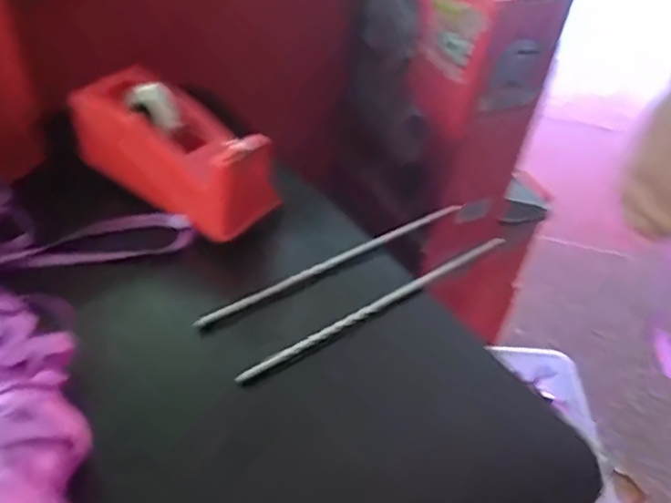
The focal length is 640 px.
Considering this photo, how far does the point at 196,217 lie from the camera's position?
0.45 m

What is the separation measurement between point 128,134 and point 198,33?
0.699 ft

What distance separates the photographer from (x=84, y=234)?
448mm

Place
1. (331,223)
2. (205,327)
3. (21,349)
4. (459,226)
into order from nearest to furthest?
1. (21,349)
2. (205,327)
3. (331,223)
4. (459,226)

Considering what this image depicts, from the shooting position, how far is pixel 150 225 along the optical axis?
45.9 cm

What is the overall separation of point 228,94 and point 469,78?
252 mm

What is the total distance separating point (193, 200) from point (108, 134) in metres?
0.08

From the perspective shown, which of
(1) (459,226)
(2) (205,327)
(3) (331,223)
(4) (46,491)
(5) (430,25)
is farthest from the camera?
(1) (459,226)

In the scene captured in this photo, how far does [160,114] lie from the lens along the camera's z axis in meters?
0.45

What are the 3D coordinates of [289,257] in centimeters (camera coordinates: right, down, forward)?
(-3.5, 0.4, 48.3)

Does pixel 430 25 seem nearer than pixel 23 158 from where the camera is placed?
No

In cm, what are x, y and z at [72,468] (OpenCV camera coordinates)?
(-12.5, 10.3, 30.5)

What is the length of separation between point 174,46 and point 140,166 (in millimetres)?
219

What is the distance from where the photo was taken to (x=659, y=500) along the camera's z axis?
3.784 ft

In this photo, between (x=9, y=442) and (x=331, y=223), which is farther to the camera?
(x=331, y=223)

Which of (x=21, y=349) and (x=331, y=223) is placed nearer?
(x=21, y=349)

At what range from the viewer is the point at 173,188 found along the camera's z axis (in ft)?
1.46

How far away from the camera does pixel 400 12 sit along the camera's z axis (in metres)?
0.69

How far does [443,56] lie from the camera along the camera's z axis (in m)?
0.60

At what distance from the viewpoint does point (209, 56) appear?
64.2 centimetres

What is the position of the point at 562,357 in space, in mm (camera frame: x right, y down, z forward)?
(307, 144, 867)

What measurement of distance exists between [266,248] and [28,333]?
182mm

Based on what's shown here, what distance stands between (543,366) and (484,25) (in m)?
0.49
